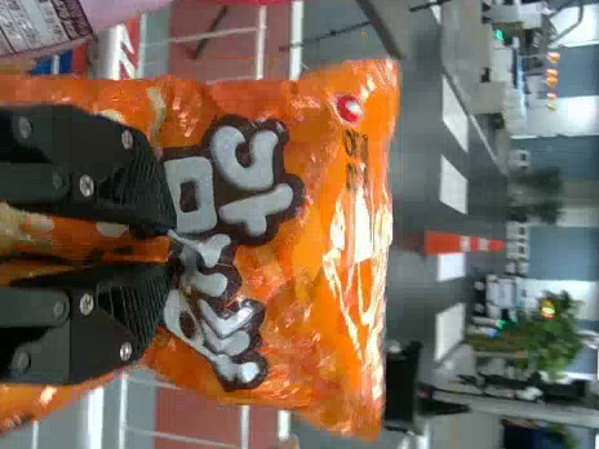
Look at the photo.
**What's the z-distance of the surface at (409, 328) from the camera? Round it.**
About 378 centimetres.

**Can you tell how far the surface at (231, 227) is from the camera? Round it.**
About 15 centimetres.

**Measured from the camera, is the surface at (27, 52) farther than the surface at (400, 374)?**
No.

